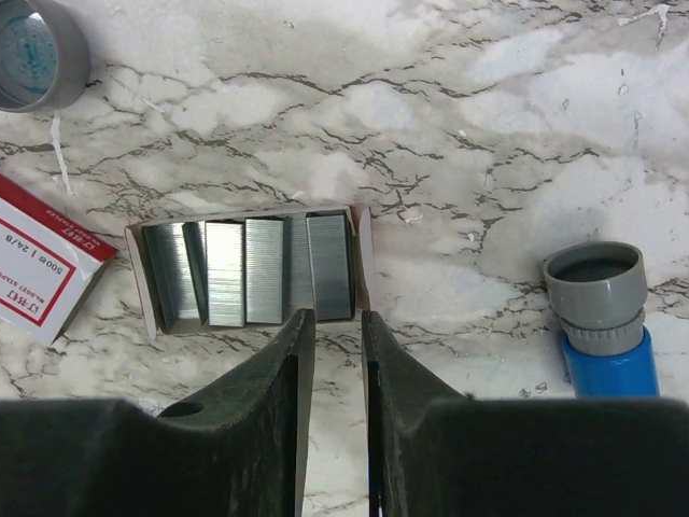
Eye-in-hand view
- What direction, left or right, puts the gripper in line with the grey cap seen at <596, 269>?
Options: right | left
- right
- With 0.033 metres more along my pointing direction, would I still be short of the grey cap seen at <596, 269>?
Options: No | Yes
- No
